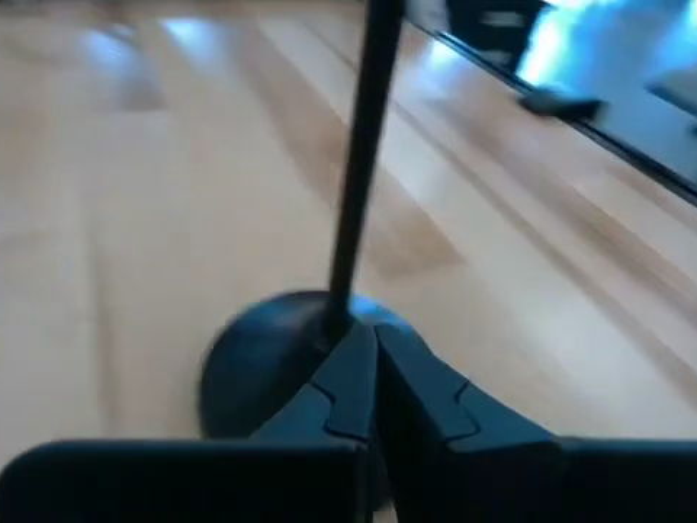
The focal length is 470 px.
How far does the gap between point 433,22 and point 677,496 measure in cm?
48.6

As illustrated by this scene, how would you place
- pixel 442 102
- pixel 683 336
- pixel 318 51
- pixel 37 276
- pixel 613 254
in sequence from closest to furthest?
pixel 37 276 → pixel 683 336 → pixel 613 254 → pixel 442 102 → pixel 318 51

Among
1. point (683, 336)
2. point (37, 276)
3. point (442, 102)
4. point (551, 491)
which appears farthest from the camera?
point (442, 102)

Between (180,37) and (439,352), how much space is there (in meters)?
0.327

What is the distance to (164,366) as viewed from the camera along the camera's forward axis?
142 mm

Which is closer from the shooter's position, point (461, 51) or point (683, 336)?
point (683, 336)

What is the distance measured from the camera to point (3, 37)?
1.045 feet

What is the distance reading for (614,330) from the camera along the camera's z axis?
7.06 inches

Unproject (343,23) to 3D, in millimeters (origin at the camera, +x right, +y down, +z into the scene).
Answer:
(-5, -221, 438)

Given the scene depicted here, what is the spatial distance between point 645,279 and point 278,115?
8.19 inches

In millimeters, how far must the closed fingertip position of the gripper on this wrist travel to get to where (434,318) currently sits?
67

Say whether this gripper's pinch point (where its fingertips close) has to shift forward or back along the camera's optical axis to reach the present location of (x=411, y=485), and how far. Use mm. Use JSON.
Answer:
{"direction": "back", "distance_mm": 37}

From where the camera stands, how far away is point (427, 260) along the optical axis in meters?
0.196

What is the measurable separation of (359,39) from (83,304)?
338 millimetres

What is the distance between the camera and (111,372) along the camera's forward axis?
138 millimetres

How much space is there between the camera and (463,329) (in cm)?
17.0

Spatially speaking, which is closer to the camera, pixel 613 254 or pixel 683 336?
pixel 683 336

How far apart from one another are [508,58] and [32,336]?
66.4 centimetres

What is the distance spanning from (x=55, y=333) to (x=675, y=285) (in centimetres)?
24.2

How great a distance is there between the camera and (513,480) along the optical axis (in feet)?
0.132

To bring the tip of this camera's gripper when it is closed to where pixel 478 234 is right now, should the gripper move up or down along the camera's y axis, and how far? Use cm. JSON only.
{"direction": "up", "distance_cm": 3.2}

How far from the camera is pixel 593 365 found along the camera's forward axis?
165 millimetres

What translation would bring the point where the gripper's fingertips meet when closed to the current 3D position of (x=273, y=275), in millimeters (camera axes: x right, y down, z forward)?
(-35, -15, 68)

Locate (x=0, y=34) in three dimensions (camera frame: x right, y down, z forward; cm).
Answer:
(-24.6, -16.1, 32.2)

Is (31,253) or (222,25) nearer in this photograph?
(31,253)

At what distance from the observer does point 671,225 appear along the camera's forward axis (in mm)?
241

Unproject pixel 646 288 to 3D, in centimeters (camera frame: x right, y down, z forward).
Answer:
(12.6, 1.1, 20.1)
